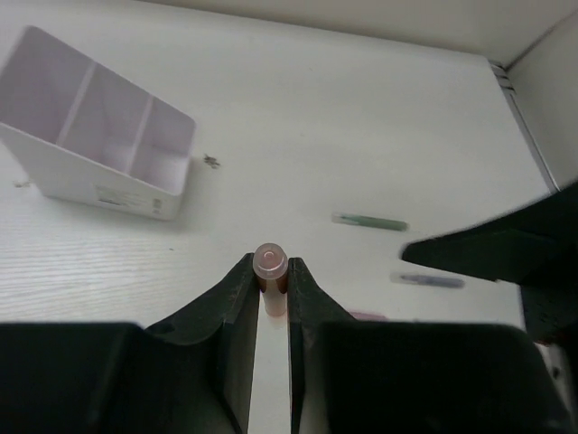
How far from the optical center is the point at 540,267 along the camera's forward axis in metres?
0.206

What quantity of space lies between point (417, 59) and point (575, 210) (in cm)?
58.8

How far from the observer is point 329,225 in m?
0.462

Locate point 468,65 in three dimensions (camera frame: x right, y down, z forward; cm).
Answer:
(37.4, -32.1, 71.4)

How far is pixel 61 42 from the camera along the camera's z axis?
293 millimetres

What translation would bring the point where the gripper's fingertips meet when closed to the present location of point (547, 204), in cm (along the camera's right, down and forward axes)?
(14.1, -2.6, 3.1)

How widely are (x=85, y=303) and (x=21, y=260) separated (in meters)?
0.072

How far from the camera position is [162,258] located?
1.234ft

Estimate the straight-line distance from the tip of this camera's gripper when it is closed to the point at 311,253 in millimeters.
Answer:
292

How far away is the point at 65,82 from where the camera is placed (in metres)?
0.317

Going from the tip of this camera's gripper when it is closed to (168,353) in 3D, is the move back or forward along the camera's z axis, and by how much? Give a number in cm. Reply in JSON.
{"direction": "back", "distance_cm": 10.6}

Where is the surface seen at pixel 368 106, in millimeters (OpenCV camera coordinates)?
(135, -188, 570)

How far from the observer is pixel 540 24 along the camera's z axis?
0.707 m

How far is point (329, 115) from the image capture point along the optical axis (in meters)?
0.533

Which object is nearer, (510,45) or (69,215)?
(69,215)

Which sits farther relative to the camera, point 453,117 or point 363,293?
point 453,117

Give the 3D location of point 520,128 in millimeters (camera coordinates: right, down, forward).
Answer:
(504, -200, 748)

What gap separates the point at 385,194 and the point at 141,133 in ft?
1.102

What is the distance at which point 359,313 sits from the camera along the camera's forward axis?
42.9 cm

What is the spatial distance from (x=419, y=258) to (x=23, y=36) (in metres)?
0.346

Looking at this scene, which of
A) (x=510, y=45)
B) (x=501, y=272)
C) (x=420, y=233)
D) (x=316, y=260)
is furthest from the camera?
(x=510, y=45)

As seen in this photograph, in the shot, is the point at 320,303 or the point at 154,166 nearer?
the point at 320,303

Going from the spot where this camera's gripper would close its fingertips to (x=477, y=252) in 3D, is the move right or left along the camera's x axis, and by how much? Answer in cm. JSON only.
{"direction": "right", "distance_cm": 11.9}

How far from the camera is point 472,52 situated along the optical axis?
74.7 cm

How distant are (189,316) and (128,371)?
48 millimetres

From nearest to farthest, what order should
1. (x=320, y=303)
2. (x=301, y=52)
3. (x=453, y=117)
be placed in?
(x=320, y=303)
(x=301, y=52)
(x=453, y=117)

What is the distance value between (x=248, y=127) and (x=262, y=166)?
0.060m
